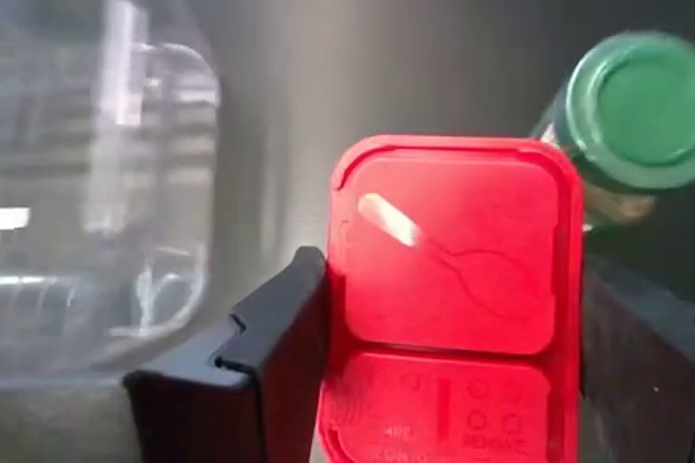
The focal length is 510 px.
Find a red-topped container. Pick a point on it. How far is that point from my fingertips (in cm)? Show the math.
Where the fingertips would meet: at (442, 274), depth ≈ 11.0 cm
Red-topped container: at (451, 382), depth ≈ 8.6 cm
Ahead = object depth - fingertip depth = 8.6 - 11.0 = -2.4 cm
Right of the fingertips ≈ -0.1 cm
Down from the fingertips ≈ 1.4 cm
Straight-line distance = sqrt(ahead^2 + right^2 + down^2) = sqrt((-2.4)^2 + (-0.1)^2 + 1.4^2) = 2.8 cm
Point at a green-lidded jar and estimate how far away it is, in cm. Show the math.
Location: (639, 116)
Opposite edges: (590, 51), (679, 187)
Span in the image = sqrt((679 - 590)^2 + (187 - 51)^2) = 163 px
Real span ≈ 4.1 cm
Depth = focal length * real span / span in the image = 510 * 4.1 / 163 = 12.8 cm
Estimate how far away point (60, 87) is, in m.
0.25
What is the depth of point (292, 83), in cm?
24.5
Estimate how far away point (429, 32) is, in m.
0.25
